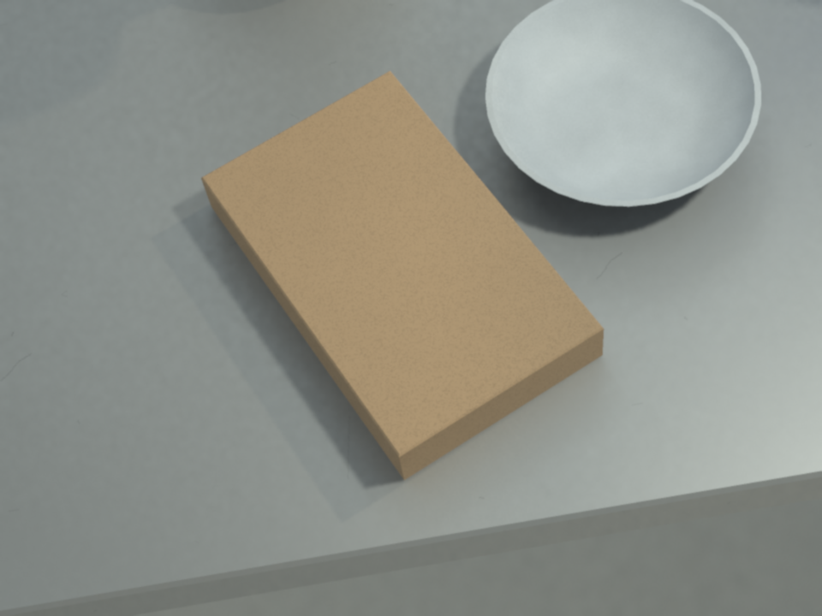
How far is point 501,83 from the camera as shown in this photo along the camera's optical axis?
2.489 ft

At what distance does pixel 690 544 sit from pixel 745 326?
79.7 centimetres

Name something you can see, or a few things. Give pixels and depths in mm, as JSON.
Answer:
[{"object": "bowl", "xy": [623, 98], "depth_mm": 769}]

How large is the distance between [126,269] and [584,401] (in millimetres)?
230

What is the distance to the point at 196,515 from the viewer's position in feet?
2.245

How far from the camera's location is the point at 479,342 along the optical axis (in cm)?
68.4

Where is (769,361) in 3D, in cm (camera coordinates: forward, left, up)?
(69.7, -16.1, -2.4)

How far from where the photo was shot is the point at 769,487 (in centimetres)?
67.2

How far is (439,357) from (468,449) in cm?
4.4

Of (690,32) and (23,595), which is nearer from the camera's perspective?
(23,595)

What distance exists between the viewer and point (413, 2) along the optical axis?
2.674 feet

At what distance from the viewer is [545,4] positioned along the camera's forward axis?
807 mm

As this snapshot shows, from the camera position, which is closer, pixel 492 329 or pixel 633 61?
pixel 492 329

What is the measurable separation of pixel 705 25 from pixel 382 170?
17.8cm

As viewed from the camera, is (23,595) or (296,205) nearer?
(23,595)

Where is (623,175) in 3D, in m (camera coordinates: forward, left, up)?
(0.747, -0.102, 0.064)

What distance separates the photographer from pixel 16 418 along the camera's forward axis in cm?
71.5

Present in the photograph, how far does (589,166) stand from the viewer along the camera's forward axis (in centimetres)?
75.1
